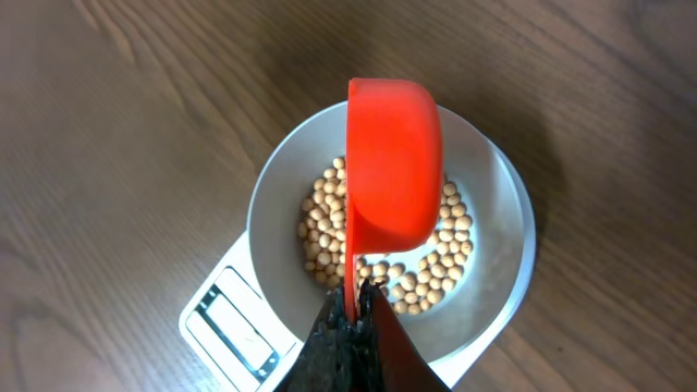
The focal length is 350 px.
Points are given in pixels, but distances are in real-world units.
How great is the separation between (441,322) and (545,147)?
5.33 inches

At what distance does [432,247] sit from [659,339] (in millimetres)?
136

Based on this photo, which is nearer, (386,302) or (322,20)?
(386,302)

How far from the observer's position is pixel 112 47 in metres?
0.318

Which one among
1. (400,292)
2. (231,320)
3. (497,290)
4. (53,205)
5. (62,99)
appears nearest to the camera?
(497,290)

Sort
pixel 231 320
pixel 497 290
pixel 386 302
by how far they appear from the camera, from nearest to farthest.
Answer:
1. pixel 386 302
2. pixel 497 290
3. pixel 231 320

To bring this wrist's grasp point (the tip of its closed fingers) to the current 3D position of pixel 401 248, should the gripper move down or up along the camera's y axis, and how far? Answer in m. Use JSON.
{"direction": "up", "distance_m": 0.017}

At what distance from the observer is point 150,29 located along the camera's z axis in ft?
1.025

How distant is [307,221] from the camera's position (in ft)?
0.632

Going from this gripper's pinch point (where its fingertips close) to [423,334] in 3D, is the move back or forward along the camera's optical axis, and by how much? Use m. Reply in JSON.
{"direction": "forward", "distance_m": 0.066}

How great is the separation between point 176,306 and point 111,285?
0.202 feet

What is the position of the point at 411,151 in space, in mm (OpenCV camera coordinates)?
(19, -12, 103)

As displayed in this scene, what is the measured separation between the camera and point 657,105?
21.3 cm

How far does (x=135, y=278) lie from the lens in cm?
26.9

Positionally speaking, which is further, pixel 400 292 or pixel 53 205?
pixel 53 205

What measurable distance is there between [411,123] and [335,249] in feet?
0.334

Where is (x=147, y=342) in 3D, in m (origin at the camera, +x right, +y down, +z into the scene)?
(-0.145, 0.109, 0.256)

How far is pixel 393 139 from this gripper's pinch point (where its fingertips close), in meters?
0.053

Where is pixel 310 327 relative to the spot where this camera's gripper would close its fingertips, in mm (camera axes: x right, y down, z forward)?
(-15, 26, 66)

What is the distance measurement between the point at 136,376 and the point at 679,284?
35.0cm

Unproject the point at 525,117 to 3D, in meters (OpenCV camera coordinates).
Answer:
(0.117, -0.050, 0.228)

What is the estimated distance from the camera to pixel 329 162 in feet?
0.646

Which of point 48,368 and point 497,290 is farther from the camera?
point 48,368

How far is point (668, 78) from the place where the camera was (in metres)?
0.214

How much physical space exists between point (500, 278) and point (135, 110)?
12.05 inches

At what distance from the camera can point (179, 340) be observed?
25.1cm

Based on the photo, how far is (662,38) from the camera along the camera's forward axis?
0.219m
